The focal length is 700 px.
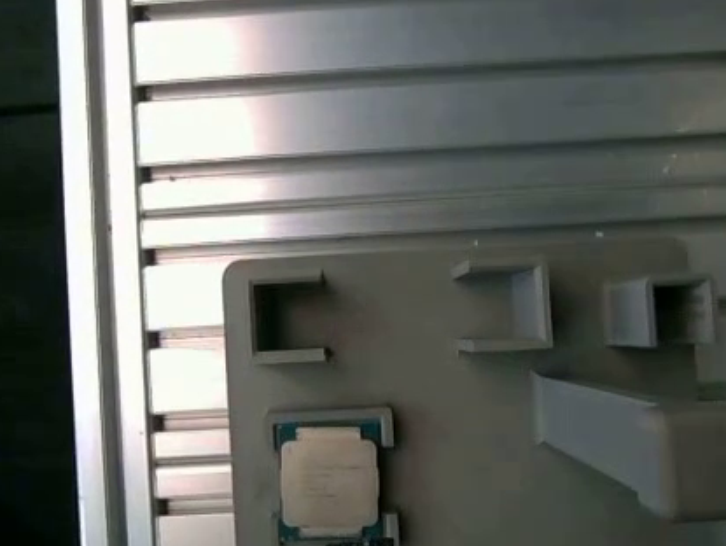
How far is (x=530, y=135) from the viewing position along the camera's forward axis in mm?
340

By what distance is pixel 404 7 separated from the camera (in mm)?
343

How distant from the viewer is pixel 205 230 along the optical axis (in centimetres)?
33.2

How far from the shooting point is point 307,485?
30.2 centimetres

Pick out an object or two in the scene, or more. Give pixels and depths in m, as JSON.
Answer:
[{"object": "cpu", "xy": [329, 483], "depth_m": 0.303}, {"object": "table", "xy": [462, 67], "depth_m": 0.342}, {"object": "grey fixture", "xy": [462, 454], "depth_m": 0.322}, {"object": "angled post", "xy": [649, 443], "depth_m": 0.191}]

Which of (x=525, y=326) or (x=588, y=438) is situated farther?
(x=525, y=326)

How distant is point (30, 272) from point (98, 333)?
94.7 cm

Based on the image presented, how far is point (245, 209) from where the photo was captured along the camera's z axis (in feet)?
1.097

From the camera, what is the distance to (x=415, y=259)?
0.328 m

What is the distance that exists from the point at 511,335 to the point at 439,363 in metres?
0.036

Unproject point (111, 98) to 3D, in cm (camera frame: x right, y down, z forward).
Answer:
(-12.3, -8.5, 33.4)

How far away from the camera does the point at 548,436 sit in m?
0.312

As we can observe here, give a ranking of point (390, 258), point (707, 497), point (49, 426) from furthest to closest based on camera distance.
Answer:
point (49, 426) → point (390, 258) → point (707, 497)

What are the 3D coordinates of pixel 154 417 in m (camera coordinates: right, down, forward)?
(-0.100, 0.070, 0.327)

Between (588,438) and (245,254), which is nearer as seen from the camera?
(588,438)

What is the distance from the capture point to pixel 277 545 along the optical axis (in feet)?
0.992

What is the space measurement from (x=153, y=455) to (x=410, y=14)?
24.6 cm

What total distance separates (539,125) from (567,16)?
2.16 inches
